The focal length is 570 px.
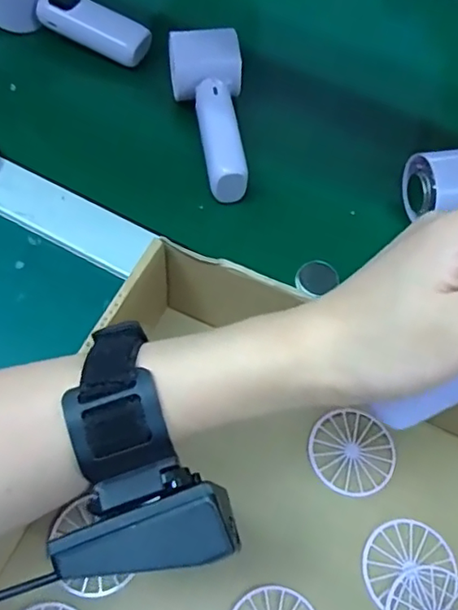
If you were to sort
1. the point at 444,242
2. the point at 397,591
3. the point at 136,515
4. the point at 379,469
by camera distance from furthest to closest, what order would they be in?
the point at 379,469 > the point at 397,591 > the point at 136,515 > the point at 444,242

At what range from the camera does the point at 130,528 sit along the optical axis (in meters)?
0.23

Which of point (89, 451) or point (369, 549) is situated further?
point (369, 549)

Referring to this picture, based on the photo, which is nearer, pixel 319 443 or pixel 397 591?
pixel 397 591

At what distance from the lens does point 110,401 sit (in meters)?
0.22

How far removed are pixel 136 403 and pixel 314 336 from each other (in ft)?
0.24

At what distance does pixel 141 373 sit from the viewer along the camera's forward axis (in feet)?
0.73

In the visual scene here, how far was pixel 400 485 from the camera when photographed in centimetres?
37.2

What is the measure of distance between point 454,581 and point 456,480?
69 millimetres

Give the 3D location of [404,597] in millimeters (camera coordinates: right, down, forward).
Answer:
(92, 153, 304)

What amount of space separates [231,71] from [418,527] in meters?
0.36

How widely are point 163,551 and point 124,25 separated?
441 millimetres

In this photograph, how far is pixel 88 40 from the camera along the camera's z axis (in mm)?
496

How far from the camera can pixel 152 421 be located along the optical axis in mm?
217

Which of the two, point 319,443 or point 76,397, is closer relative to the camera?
point 76,397

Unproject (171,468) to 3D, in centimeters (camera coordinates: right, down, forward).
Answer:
(-2.3, 6.6, 23.4)

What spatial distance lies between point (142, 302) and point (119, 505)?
0.13 metres

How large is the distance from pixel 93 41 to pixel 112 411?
39.8cm

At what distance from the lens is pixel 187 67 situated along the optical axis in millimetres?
458

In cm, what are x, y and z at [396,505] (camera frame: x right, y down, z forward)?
(10.8, 12.9, 37.0)

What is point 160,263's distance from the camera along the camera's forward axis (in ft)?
1.07

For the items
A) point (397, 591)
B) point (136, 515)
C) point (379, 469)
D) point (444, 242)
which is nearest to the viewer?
point (444, 242)

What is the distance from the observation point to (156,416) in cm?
21.8
